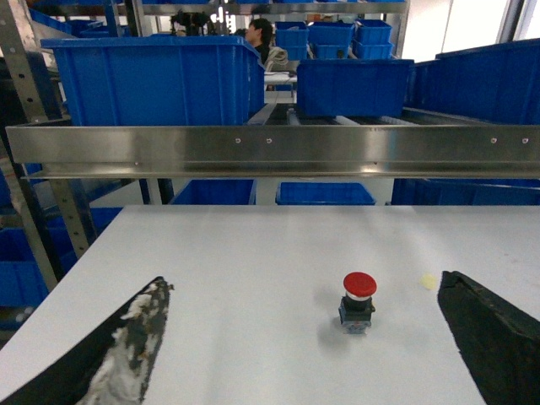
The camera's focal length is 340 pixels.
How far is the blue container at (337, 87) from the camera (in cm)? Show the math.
Physical span: about 32.8 cm
Endpoints: (298, 87), (405, 87)
Apparent span = 405 - 298 = 107 px
Distance = focal length * physical span / apparent span = 340 * 32.8 / 107 = 104.2 cm
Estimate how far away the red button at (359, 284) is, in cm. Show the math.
Physical span: about 3.6 cm
Endpoints: (343, 284), (375, 284)
Apparent span = 375 - 343 = 32 px
Distance = focal length * physical span / apparent span = 340 * 3.6 / 32 = 38.2 cm
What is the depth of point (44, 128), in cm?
60.0
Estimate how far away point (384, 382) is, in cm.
36.2
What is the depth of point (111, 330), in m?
0.07
